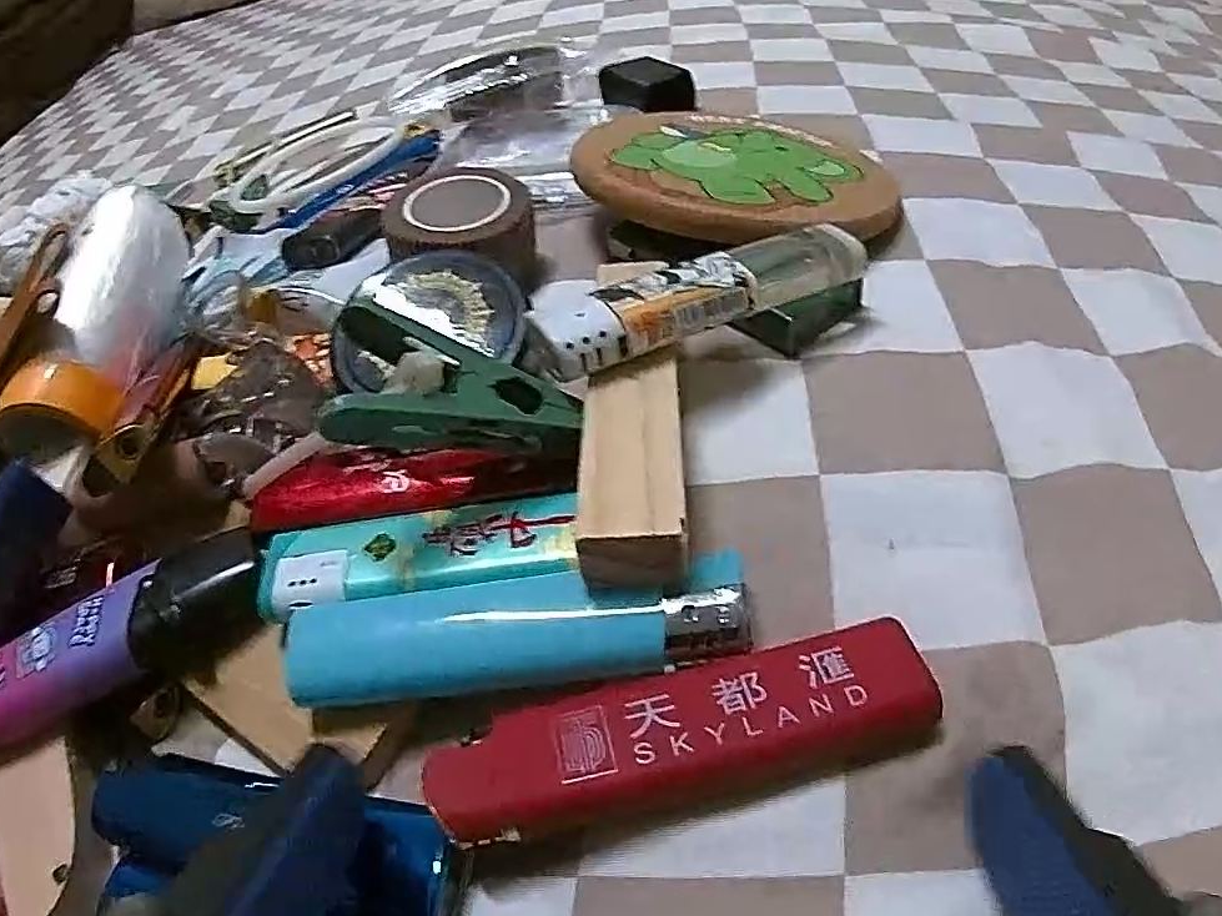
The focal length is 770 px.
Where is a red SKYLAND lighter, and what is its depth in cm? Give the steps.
Position in the image: (840, 695)
Edge pixels: (665, 674), (695, 799)
Apparent size = √((695 − 665)² + (799 − 674)²) = 129 px
Physical size ≈ 1.9 cm
Depth = focal length × physical size ÷ apparent size = 770 × 1.9 ÷ 129 = 11.3 cm
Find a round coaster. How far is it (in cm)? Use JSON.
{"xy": [709, 177], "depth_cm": 19.3}
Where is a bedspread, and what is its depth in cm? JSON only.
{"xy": [1215, 504], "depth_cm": 13.1}
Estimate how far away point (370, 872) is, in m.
0.103
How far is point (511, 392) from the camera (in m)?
0.146
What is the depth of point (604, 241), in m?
0.211
